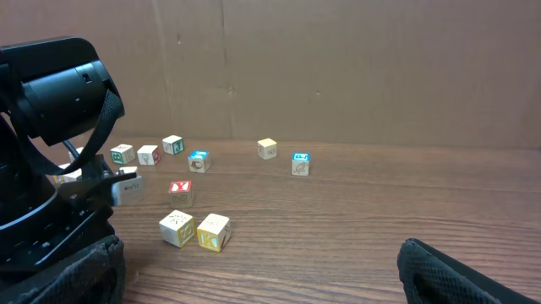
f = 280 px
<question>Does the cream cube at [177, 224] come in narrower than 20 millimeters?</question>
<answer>no</answer>
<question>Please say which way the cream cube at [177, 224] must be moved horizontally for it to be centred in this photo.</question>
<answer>right</answer>
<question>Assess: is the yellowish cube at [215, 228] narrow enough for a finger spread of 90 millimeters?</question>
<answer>yes</answer>
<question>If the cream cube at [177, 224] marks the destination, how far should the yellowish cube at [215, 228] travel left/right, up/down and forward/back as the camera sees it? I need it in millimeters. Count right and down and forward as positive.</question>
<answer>[-47, -3, 9]</answer>
